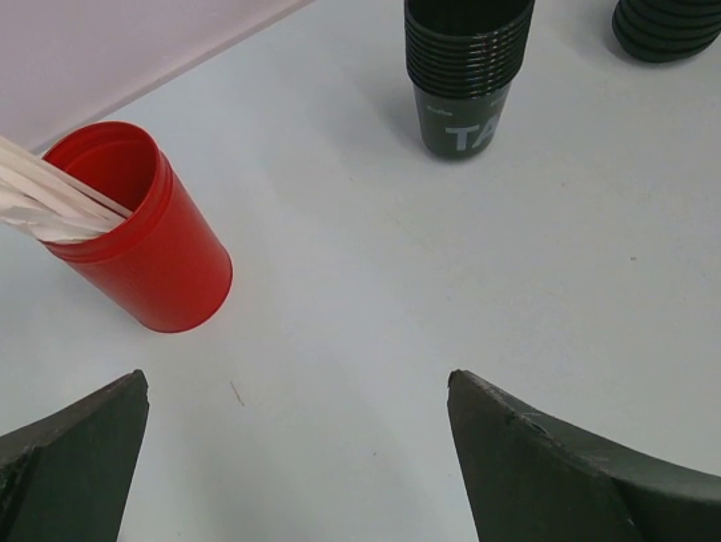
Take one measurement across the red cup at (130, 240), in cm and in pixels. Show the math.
Actual span ≈ 18.0 cm
Edges: (65, 139), (188, 329)
Apparent span = √((188 − 65)² + (329 − 139)²) = 226 px
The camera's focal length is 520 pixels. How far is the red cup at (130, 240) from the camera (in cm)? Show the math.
Distance from the camera = focal length × actual span / apparent span = 520 × 18.0 / 226 = 41.4 cm
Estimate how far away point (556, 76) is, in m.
0.49
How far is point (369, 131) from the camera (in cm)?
51.9
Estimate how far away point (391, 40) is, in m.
0.56
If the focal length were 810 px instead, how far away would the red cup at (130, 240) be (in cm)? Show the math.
Distance from the camera = focal length × actual span / apparent span = 810 × 18.0 / 226 = 64.5 cm
